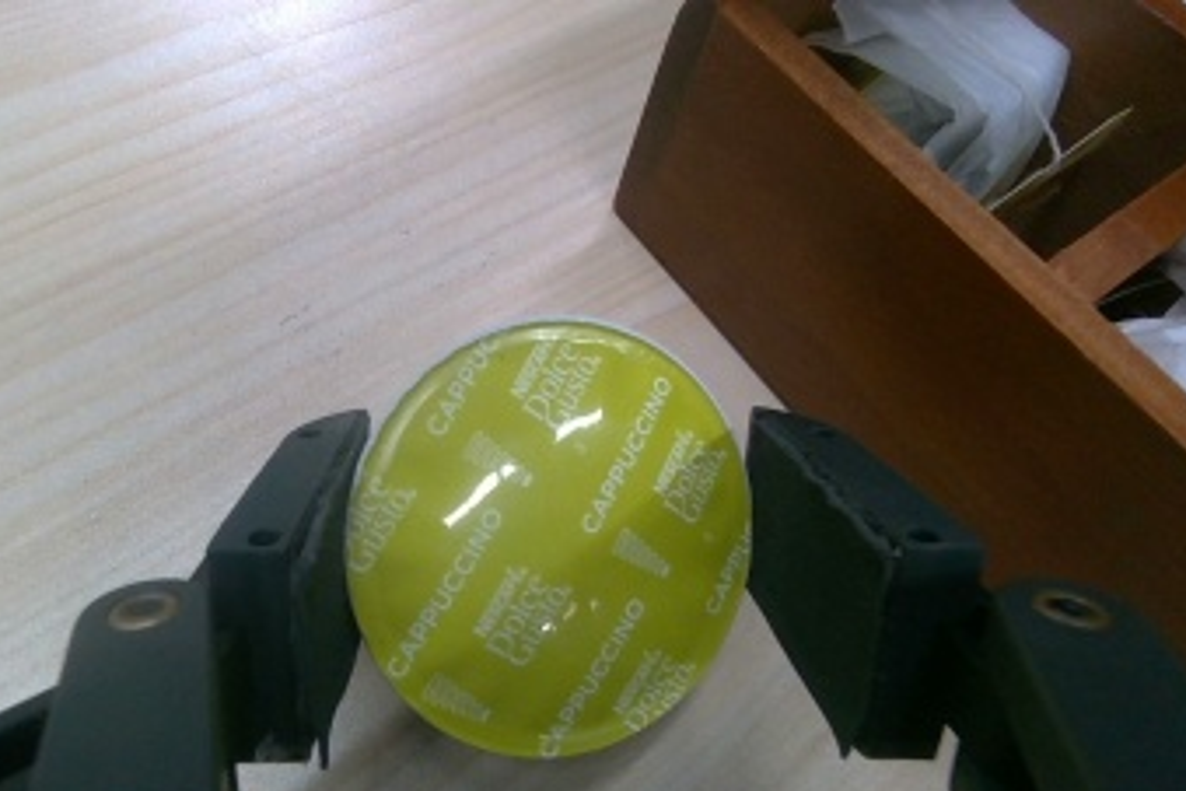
(1) Can I get the width of the green-lidded cappuccino pod? Answer in a sentence.
Solution: The green-lidded cappuccino pod is approximately 4.6 cm in width.
(2) How far is the box from where the picture was taken? Answer in a sentence.
Solution: The range from the camera to the box is 10.9 cm.
(3) the depth at the green-lidded cappuccino pod? Answer in a sentence.
Solution: Seen from the camera, the green-lidded cappuccino pod lies at a depth of 8.2 cm.
